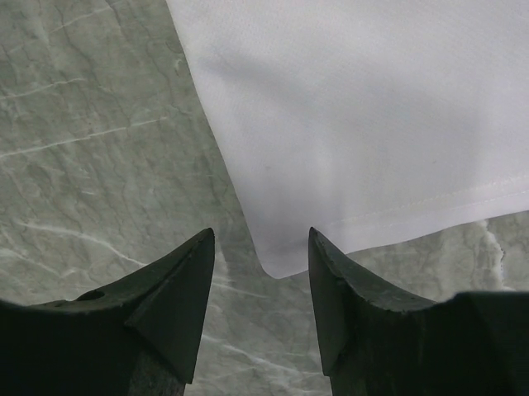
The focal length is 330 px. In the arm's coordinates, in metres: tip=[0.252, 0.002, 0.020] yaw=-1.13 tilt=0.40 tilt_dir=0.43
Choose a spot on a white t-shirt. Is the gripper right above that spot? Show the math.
White t-shirt: at (368, 119)
Spot straight below the gripper: (260, 224)
Gap right in the image ≈ 0.046 m
Gap up in the image ≈ 0.051 m
Image right, in the arm's axes = (cos(yaw), sin(yaw)) = (cos(-1.13), sin(-1.13)) = (0.427, -0.904)
Image up, in the arm's axes = (-sin(yaw), cos(yaw)) = (0.904, 0.427)
Move = gap right · image right + gap up · image up = 0.046 · (0.427, -0.904) + 0.051 · (0.904, 0.427) = (0.066, -0.020) m
Target = tip + move = (0.252, 0.002) + (0.066, -0.020) = (0.318, -0.018) m
Distance to move = √(0.066² + (-0.020)²) = 0.069 m
Lined up (within 0.02 m)? 0.069 ≥ 0.02, so no
